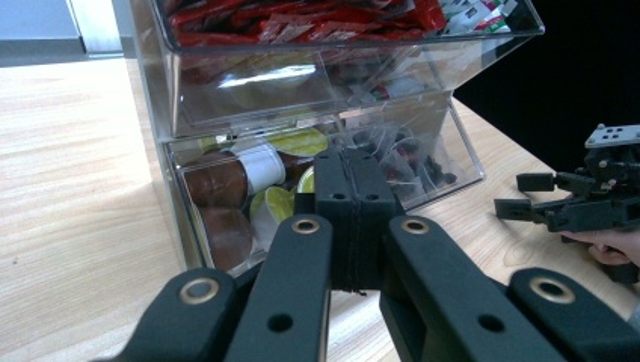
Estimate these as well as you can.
How far is the spot at (198, 233) from where the picture was taken?
(A) 0.68 m
(B) 0.44 m
(C) 0.19 m
(D) 0.29 m
C
distance from camera to the spot at (86, 76)?
(A) 0.21 m
(B) 0.29 m
(C) 0.14 m
(D) 0.42 m
D
So how far is the spot at (46, 272) from the spot at (86, 76)?
(A) 0.08 m
(B) 0.15 m
(C) 0.28 m
C
Depth estimate for the spot at (46, 272), please.
(A) 0.12 m
(B) 0.25 m
(C) 0.51 m
(D) 0.06 m
B
Which one is deeper in the image, the spot at (301, 208) or the spot at (563, 124)?
(A) the spot at (563, 124)
(B) the spot at (301, 208)
A
how about the spot at (323, 101), is it farther than 0.4 m from the camera
(A) Yes
(B) No
B
What's the length of the vector from the spot at (301, 208) to the spot at (323, 101)?
(A) 0.20 m
(B) 0.13 m
(C) 0.09 m
(D) 0.06 m
B
